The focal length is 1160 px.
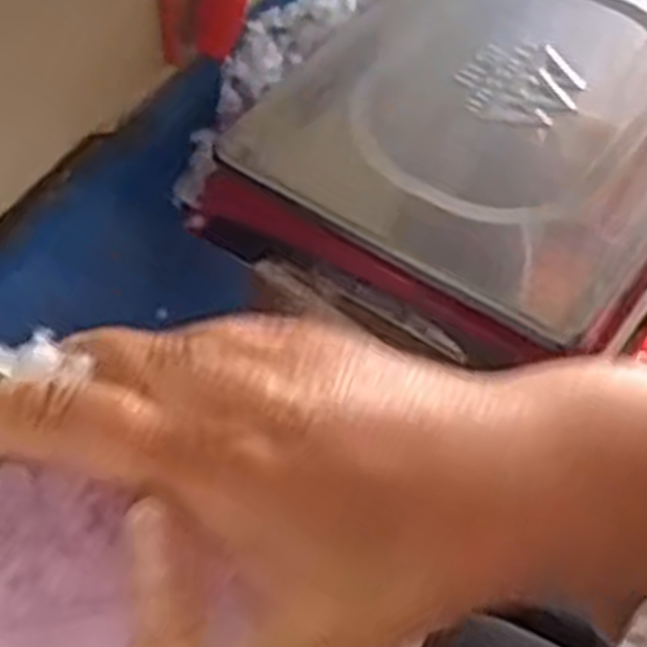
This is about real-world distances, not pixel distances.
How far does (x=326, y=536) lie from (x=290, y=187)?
37.6cm

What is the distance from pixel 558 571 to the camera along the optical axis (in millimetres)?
282

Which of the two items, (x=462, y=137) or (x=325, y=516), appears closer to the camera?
(x=325, y=516)

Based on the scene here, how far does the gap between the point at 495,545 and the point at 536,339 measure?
0.304 metres

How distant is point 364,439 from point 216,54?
16.47 inches

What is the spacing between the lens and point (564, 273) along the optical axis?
0.588 metres

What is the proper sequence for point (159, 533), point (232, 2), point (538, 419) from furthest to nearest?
point (232, 2) → point (538, 419) → point (159, 533)

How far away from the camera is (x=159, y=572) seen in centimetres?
25.2

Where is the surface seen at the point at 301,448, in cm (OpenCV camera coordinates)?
(-0.5, 2.7, 25.8)

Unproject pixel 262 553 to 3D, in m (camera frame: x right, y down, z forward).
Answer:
(-0.014, 0.051, 0.264)

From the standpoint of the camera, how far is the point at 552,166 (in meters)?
0.618

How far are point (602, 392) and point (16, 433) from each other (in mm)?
142

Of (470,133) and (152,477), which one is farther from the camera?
(470,133)

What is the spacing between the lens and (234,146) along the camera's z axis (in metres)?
0.621

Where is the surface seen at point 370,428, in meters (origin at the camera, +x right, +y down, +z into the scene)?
(0.011, 0.023, 0.266)

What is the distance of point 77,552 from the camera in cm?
25.2

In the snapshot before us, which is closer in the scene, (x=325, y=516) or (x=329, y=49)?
(x=325, y=516)

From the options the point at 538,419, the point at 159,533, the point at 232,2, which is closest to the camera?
the point at 159,533

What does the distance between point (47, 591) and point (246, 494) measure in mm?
46

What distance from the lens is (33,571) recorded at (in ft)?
0.817

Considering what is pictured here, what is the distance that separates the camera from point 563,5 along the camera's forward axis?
2.318 ft

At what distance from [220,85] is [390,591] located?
0.432m

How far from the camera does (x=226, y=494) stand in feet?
0.844
